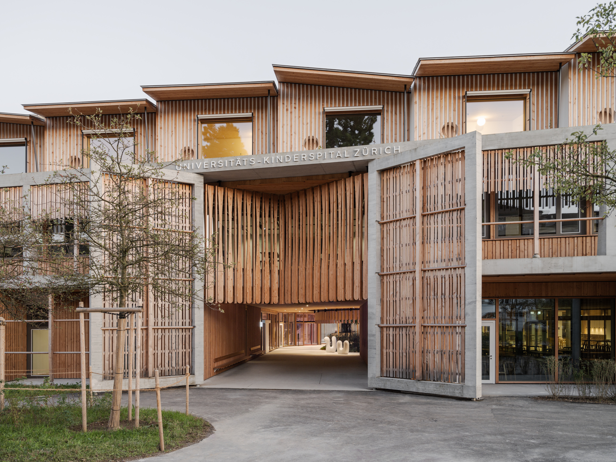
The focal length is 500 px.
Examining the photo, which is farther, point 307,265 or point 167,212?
point 307,265

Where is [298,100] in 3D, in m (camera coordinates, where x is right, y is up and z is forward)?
(-0.34, 4.71, 17.81)

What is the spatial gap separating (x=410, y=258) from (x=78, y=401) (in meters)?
8.73

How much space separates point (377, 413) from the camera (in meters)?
10.5

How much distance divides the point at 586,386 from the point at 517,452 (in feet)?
23.5

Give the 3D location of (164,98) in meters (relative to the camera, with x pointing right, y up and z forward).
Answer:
(-5.34, 4.94, 18.47)

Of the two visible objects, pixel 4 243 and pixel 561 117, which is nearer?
pixel 4 243

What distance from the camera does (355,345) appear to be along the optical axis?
2898cm

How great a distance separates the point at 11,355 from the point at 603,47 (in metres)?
22.7

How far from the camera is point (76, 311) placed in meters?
7.70

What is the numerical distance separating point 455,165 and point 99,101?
13566 mm

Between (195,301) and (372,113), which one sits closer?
(195,301)

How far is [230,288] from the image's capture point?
1589 centimetres

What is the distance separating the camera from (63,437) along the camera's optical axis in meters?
7.65

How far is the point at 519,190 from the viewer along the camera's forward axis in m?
13.9

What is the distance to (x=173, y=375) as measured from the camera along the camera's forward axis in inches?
566

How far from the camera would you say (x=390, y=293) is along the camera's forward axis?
1392cm

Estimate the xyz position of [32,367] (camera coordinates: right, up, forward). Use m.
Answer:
(-9.76, -4.81, 17.50)

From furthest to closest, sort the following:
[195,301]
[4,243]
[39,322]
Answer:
[39,322], [195,301], [4,243]

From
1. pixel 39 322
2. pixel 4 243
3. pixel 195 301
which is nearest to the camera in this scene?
pixel 4 243

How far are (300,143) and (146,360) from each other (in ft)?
28.7

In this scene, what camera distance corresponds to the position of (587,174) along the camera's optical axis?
754 centimetres

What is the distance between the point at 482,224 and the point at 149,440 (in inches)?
407
